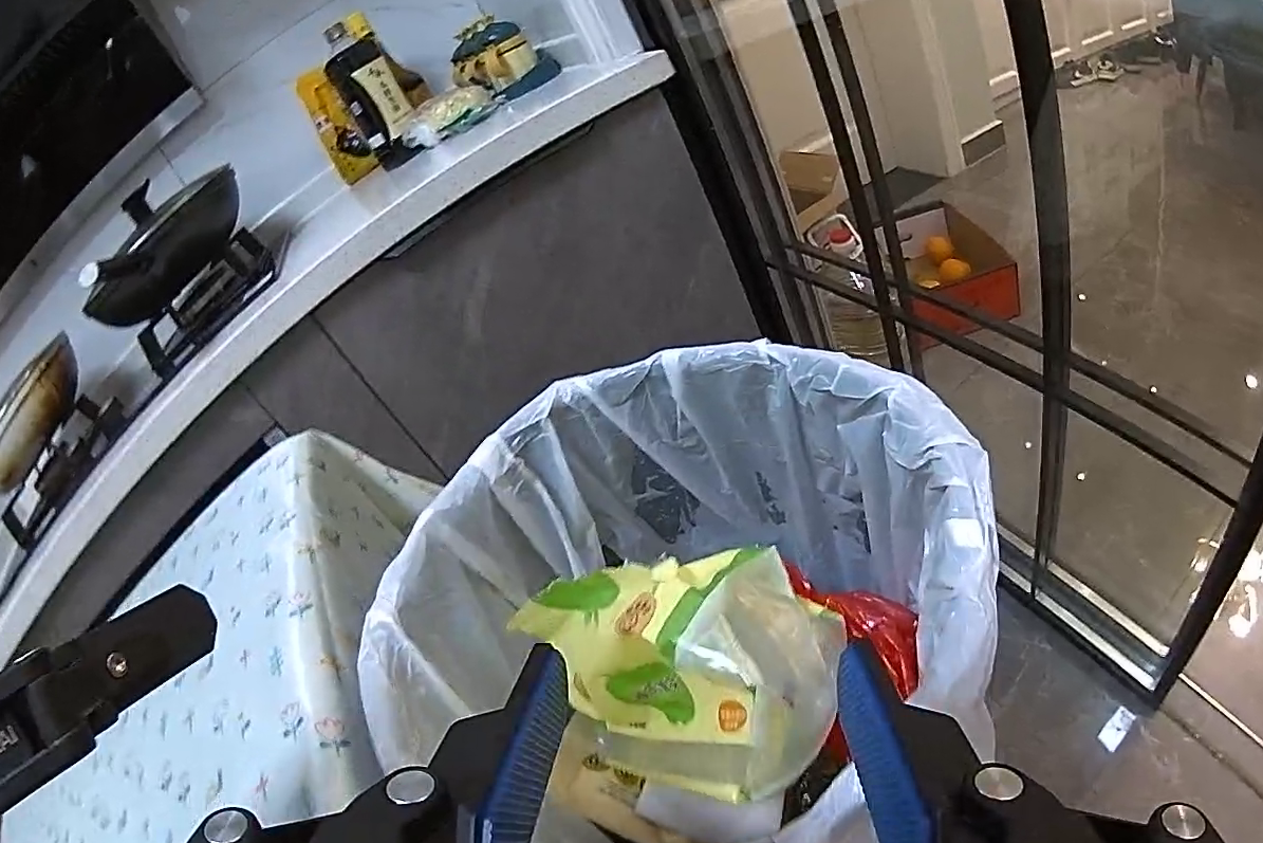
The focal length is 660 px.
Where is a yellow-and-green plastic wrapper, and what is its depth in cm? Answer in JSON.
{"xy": [718, 628], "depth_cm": 21.5}
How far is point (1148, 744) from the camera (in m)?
0.709
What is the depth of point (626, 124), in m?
0.727
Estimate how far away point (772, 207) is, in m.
0.901
